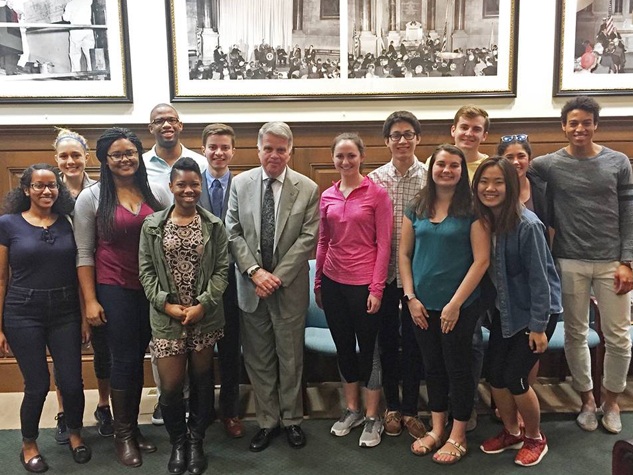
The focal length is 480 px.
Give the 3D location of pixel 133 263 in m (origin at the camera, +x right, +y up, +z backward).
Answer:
(-0.87, -0.12, -2.30)

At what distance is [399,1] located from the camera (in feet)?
10.4

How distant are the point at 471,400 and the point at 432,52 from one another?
221 centimetres

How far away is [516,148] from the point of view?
8.08ft

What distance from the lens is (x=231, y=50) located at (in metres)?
3.21

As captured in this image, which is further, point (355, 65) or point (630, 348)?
point (355, 65)

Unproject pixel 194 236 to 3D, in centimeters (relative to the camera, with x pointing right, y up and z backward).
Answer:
(-56, 0, -220)

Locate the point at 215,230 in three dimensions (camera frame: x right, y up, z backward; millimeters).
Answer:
(-478, 33, -2271)

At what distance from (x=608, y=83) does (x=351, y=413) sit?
2762 millimetres

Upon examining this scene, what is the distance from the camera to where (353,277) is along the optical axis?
7.84ft

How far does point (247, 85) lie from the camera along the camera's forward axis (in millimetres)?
3227

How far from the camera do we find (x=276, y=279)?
2343mm

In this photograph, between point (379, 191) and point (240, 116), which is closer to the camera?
point (379, 191)

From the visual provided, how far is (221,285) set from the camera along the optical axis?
2.25 m

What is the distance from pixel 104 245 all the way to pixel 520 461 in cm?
224

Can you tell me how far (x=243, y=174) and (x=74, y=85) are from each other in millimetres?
1593

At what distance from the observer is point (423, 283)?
89.7 inches

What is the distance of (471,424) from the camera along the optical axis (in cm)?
267

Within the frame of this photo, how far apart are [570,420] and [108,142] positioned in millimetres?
2863

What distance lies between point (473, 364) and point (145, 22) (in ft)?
9.64

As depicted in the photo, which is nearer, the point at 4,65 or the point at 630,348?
the point at 630,348
